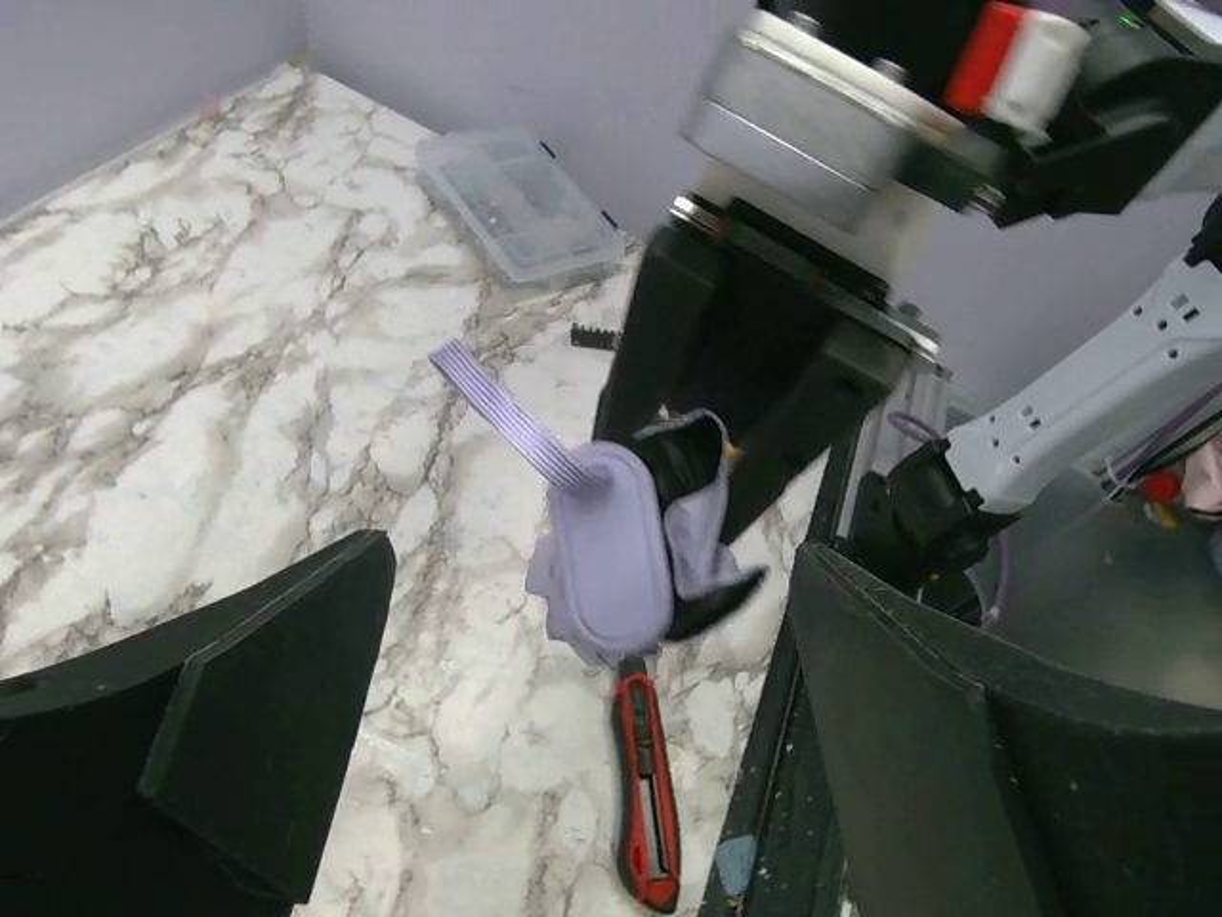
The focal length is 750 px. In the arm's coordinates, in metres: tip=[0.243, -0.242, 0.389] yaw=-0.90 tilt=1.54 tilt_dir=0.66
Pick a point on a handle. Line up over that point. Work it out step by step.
Handle: at (621, 545)
Where the gripper would land: (422, 882)
Offset right in the image ≈ 0.016 m
Offset up in the image ≈ 0.023 m
Image right, in the arm's axes = (cos(yaw), sin(yaw)) = (cos(-0.90), sin(-0.90)) = (0.622, -0.783)
Image up, in the arm's axes = (-sin(yaw), cos(yaw)) = (0.783, 0.622)
Move = offset right · image right + offset up · image up = 0.016 · (0.622, -0.783) + 0.023 · (0.783, 0.622) = (0.028, 0.002) m
New position = tip + move = (0.243, -0.242) + (0.028, 0.002) = (0.271, -0.240) m
Distance to move = √(0.028² + 0.002²) = 0.028 m
Lined up to begin with (within 0.02 m)? 0.028 ≥ 0.02, so no
